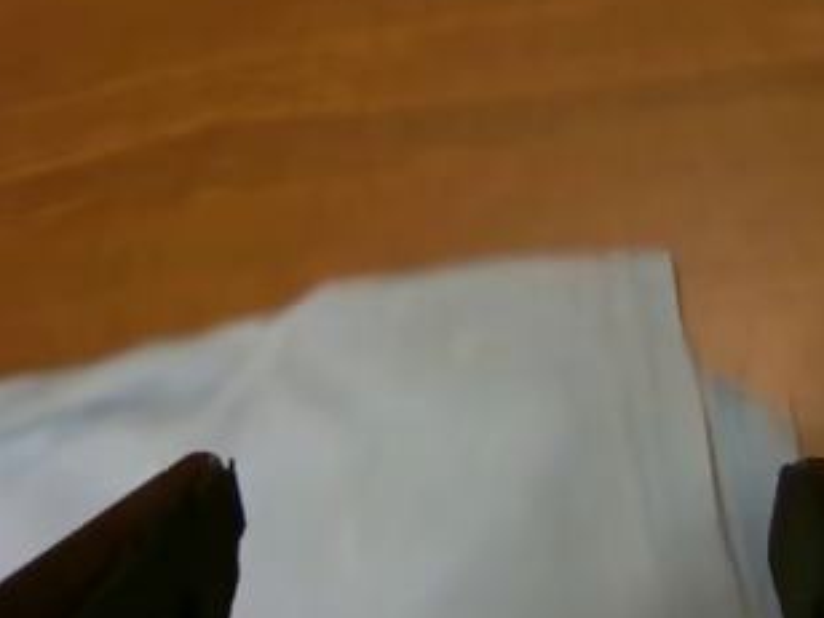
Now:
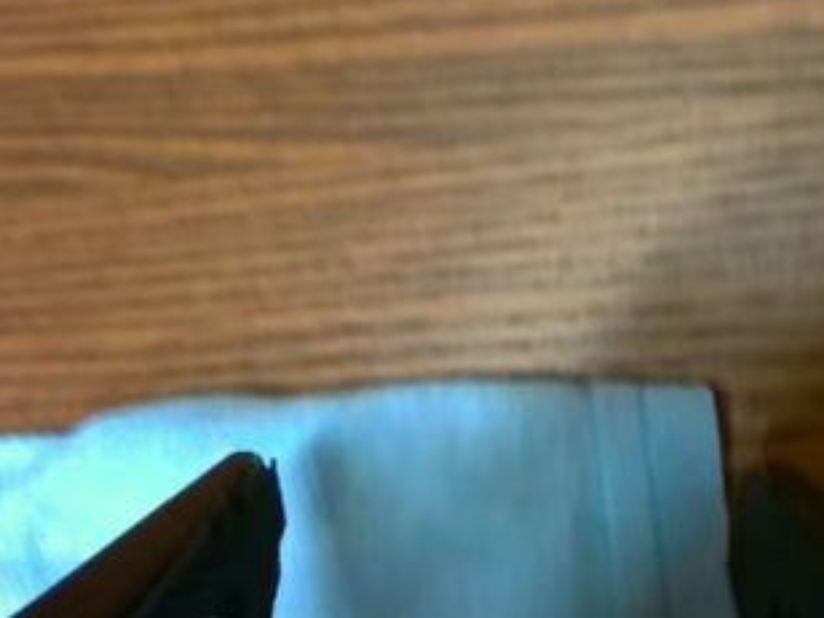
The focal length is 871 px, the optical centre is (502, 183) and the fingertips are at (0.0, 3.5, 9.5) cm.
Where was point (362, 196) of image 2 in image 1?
[467, 176]
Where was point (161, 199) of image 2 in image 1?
[345, 184]
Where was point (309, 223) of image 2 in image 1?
[435, 192]
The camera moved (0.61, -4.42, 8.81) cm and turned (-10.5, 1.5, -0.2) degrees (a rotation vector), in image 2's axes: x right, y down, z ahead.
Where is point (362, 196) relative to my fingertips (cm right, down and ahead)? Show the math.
Match in image 1: (467, 176)
Lens distortion: small
With the camera's turn undone = (467, 176) rotated by (10.5, -1.5, 0.2) degrees = (444, 14)
Disparity in y = 14 − 196 = -182 px
Pixels from centre = 14 − 183 = -169 px
Depth = (focal length × move down − pixels from centre × move ahead) ÷ disparity = (871 × (-4.42) − (-169) × 8.81) ÷ (-182) = (-3849.82 − (-1488.89)) ÷ (-182) = -2360.93 ÷ (-182) = 13.0 cm
Right of the camera = (x − centre x) × depth ÷ focal length = (362 − 502) × 13.0 ÷ 871 = -2.1 cm
Down from the camera = (y − centre y) × depth ÷ focal length = (196 − 183) × 13.0 ÷ 871 = 0.2 cm
Offset = (right, down, depth) − fingertips = (-2.1, 0.2, 13.0) − (0.0, 3.5, 9.5) = (-2.1, -3.3, 3.5) cm
Between the fingers? no
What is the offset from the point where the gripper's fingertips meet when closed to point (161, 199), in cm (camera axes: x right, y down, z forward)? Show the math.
Match in image 1: (345, 184)
Lens distortion: small
With the camera's turn undone = (345, 184) rotated by (10.5, -1.5, 0.2) degrees = (319, 22)
Disparity in y = 22 − 199 = -177 px
Pixels from centre = 22 − 183 = -161 px
Depth = (focal length × move down − pixels from centre × move ahead) ÷ disparity = (871 × (-4.42) − (-161) × 8.81) ÷ (-177) = (-3849.82 − (-1418.41)) ÷ (-177) = -2431.41 ÷ (-177) = 13.7 cm
Right of the camera = (x − centre x) × depth ÷ focal length = (161 − 502) × 13.7 ÷ 871 = -5.4 cm
Down from the camera = (y − centre y) × depth ÷ focal length = (199 − 183) × 13.7 ÷ 871 = 0.3 cm
Offset = (right, down, depth) − fingertips = (-5.4, 0.3, 13.7) − (0.0, 3.5, 9.5) = (-5.4, -3.2, 4.2) cm
Between the fingers? no
